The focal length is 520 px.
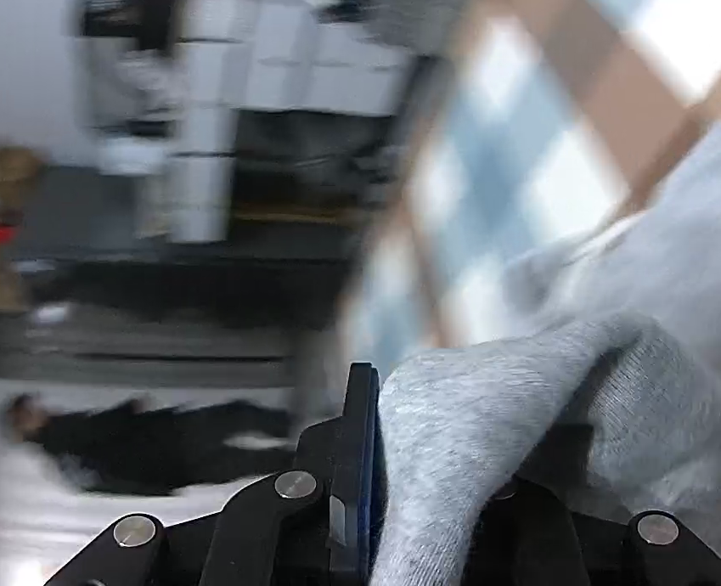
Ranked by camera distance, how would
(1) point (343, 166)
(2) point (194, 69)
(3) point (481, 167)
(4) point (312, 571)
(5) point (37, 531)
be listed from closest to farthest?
(4) point (312, 571), (3) point (481, 167), (2) point (194, 69), (1) point (343, 166), (5) point (37, 531)

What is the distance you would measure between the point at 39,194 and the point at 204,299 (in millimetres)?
700

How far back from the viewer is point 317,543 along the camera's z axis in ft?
0.257

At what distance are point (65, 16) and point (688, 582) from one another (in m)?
1.713

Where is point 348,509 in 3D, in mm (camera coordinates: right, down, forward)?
(-2, 35, 80)

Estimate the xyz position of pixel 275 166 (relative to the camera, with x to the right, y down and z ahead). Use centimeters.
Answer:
(-30.2, -44.1, 180.1)

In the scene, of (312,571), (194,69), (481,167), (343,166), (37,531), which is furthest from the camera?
(37,531)

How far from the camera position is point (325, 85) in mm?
1208

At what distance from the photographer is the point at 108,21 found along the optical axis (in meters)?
0.980

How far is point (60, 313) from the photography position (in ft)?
5.646

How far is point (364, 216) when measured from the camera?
171.4 cm

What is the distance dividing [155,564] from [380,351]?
46.5cm

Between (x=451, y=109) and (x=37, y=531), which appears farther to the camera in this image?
(x=37, y=531)

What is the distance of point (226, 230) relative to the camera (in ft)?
5.407

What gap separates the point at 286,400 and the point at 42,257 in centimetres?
141.7

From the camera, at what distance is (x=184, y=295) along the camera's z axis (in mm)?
1737

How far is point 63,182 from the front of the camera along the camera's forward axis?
160.0 cm

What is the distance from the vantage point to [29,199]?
152.0 cm

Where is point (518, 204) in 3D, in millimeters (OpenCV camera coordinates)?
(95, -52, 302)

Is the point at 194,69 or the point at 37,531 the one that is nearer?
the point at 194,69

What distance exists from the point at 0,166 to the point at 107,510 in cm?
185.6

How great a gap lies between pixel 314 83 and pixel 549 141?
104.3cm

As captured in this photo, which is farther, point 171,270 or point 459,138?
point 171,270
